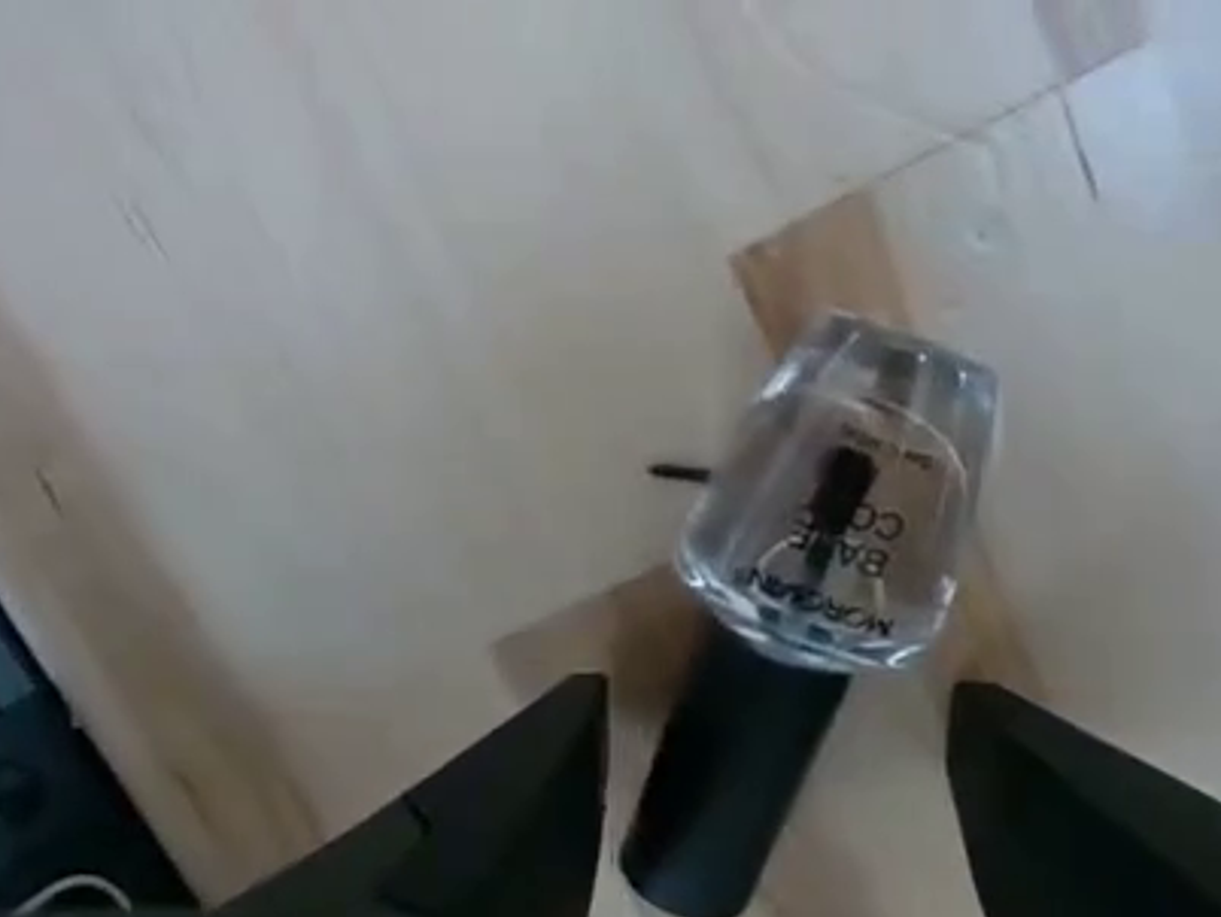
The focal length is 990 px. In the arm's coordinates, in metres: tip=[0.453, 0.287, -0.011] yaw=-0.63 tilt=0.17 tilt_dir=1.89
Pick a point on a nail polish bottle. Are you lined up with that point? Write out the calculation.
Nail polish bottle: pixel (815, 578)
Going straight down, the gripper lands at: (785, 717)
Offset right in the image: about 0.003 m
Offset up in the image: about 0.022 m
Image right, in the arm's axes = (cos(yaw), sin(yaw)) = (cos(-0.63), sin(-0.63)) = (0.808, -0.589)
Image up, in the arm's axes = (-sin(yaw), cos(yaw)) = (0.589, 0.808)
Move = offset right * image right + offset up * image up = 0.003 * (0.808, -0.589) + 0.022 * (0.589, 0.808) = (0.015, 0.016) m
Target = tip + move = (0.453, 0.287) + (0.015, 0.016) = (0.468, 0.303) m
Length of the move = sqrt(0.015^2 + 0.016^2) = 0.022 m
Lined up (within 0.02 m)? 0.022 >= 0.02, so no
